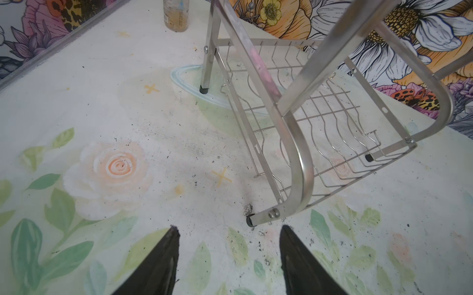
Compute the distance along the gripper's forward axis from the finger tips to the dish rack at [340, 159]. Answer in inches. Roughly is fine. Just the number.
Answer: 9
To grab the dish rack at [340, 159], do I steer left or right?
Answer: right
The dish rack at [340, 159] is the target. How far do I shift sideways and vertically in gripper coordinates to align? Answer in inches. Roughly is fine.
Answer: right by 9, down by 4
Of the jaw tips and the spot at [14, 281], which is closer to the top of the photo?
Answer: the jaw tips
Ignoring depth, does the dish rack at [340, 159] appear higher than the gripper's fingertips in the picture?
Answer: yes
